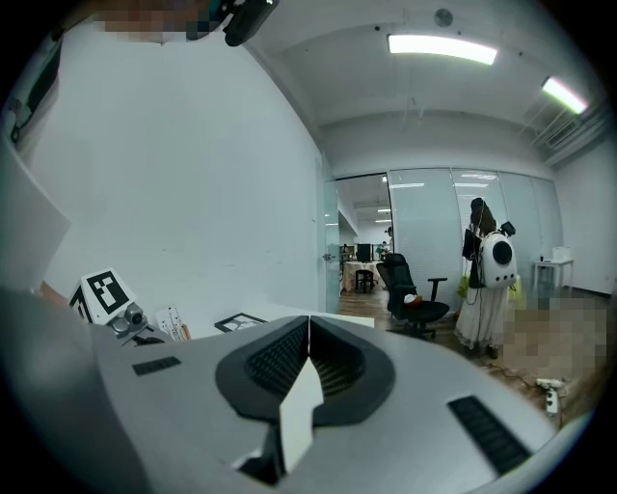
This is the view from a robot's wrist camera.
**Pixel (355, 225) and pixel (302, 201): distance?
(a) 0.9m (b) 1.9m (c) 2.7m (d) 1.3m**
(c) 2.7m

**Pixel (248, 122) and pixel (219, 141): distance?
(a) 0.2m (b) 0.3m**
(b) 0.3m

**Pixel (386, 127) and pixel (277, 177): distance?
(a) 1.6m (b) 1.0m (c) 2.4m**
(c) 2.4m

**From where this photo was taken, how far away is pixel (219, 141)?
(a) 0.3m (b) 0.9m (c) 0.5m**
(c) 0.5m

